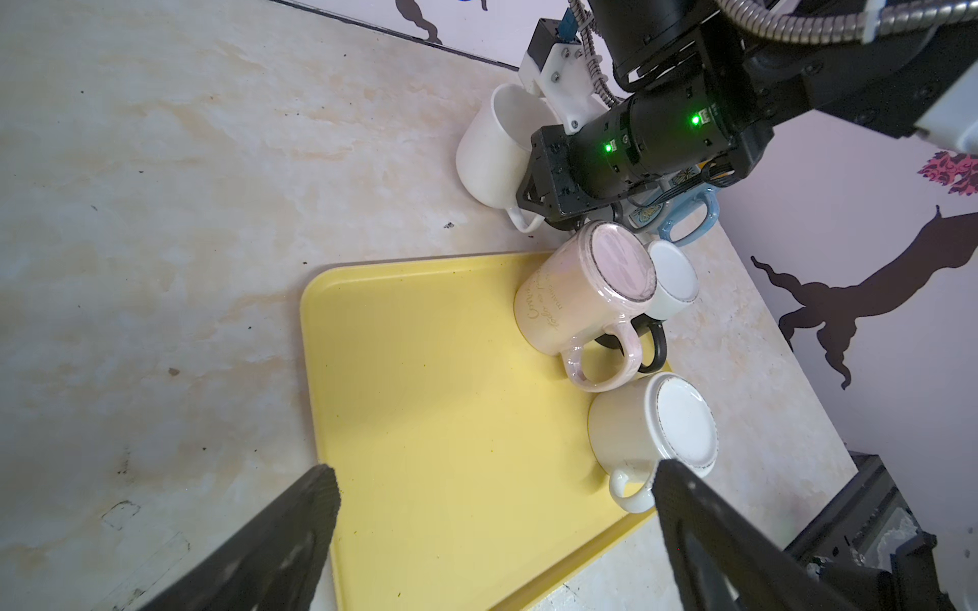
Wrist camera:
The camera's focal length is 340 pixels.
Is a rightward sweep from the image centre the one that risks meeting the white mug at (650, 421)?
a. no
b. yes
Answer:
b. yes
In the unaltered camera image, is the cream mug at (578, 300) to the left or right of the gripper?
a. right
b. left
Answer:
a. right
